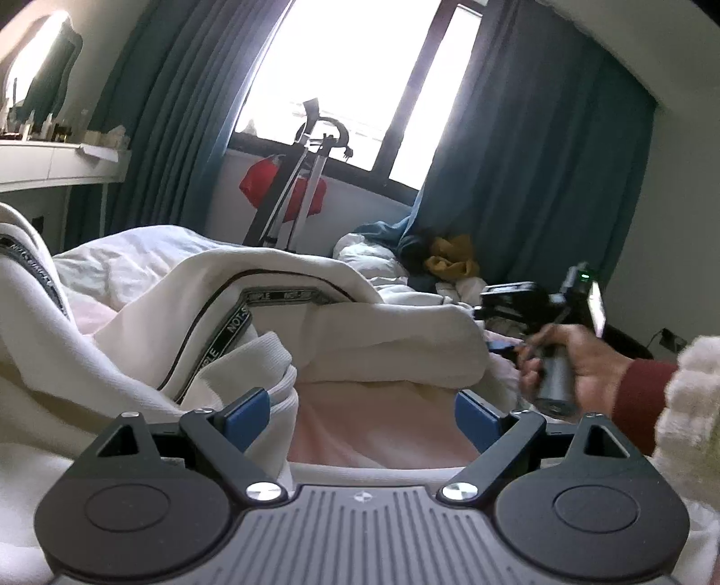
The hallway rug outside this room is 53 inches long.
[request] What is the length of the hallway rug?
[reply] The hallway rug is 53 inches long.
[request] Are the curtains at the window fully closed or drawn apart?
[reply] Drawn apart.
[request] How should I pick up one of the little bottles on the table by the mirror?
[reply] Gently, keeping it upright.
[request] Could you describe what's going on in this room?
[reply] This is a bedroom with a bed covered in rumpled pale bedding and clothing, next to a bright window with blue-green curtains. On the right, a person's hand holds a dark handheld device, and on the left there is a white table with a mirror and small bottles. Dark gripper parts with blue pads fill the bottom of the view.
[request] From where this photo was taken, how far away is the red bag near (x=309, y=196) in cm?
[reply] 126
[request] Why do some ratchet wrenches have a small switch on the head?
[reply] The switch changes the direction in which the wrench drives, so it can either tighten or loosen a fastener.
